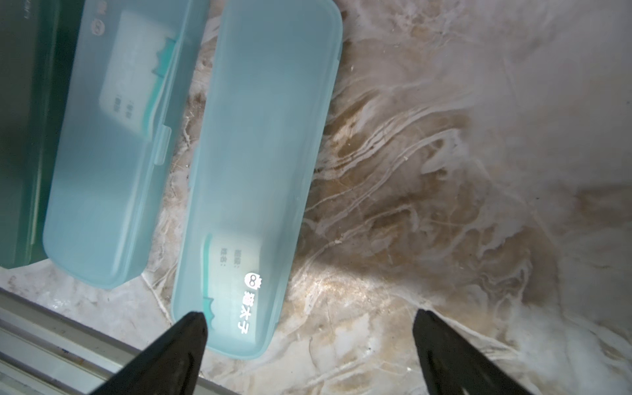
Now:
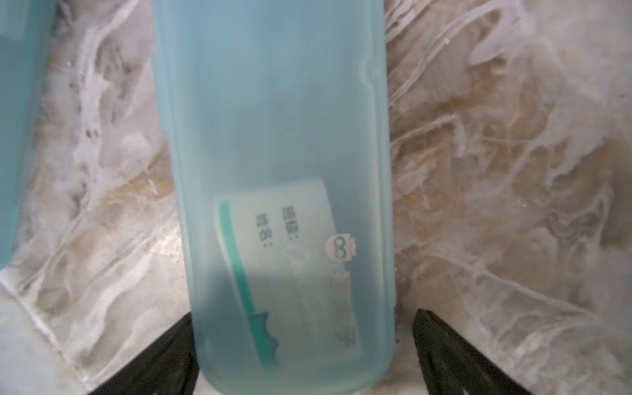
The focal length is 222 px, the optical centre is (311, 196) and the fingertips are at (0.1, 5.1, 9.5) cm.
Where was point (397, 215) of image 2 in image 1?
[370, 266]
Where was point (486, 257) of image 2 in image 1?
[432, 300]
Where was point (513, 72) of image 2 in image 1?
[452, 179]
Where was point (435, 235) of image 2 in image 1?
[396, 281]
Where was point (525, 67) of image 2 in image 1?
[462, 176]
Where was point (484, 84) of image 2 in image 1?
[431, 186]
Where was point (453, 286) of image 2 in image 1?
[408, 317]
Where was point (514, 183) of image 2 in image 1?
[454, 252]
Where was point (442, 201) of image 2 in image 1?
[401, 259]
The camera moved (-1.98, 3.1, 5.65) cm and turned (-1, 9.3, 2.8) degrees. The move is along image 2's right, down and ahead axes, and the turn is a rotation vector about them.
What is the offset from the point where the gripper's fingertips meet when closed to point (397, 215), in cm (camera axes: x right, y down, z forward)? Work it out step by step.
Match in image 1: (370, 266)
Lens distortion: small
Without the rotation = (370, 266) rotated by (1, -9.3, -2.8) degrees = (336, 258)
Disparity in x = 336 − 397 = -61 px
Pixels from centre = 336 − 311 = 25 px
Depth = (focal length × move right − pixels from centre × move ahead) ÷ disparity = (222 × (-1.98) − 25 × 5.65) ÷ (-61) = (-439.56 − 141.25) ÷ (-61) = -580.81 ÷ (-61) = 9.5 cm
Right of the camera = (x − centre x) × depth ÷ focal length = (397 − 311) × 9.5 ÷ 222 = 3.7 cm
Down from the camera = (y − centre y) × depth ÷ focal length = (215 − 196) × 9.5 ÷ 222 = 0.8 cm
From the fingertips = (right, down, depth) − fingertips = (3.7, 0.8, 9.5) − (0.1, 5.1, 9.5) = (3.6, -4.3, 0.0) cm
Between the fingers? no
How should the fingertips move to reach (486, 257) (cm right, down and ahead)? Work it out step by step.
Match in image 1: (432, 300)
Lens distortion: small
Without the rotation = (432, 300) rotated by (1, -9.3, -2.8) degrees = (392, 283)
Disparity in x = 392 − 486 = -94 px
Pixels from centre = 392 − 311 = 81 px
Depth = (focal length × move right − pixels from centre × move ahead) ÷ disparity = (222 × (-1.98) − 81 × 5.65) ÷ (-94) = (-439.56 − 457.65) ÷ (-94) = -897.21 ÷ (-94) = 9.5 cm
Right of the camera ≈ 7.5 cm
Down from the camera ≈ 2.4 cm
From the fingertips = (right, down, depth) − fingertips = (7.5, 2.4, 9.5) − (0.1, 5.1, 9.5) = (7.4, -2.7, 0.0) cm
Between the fingers? no
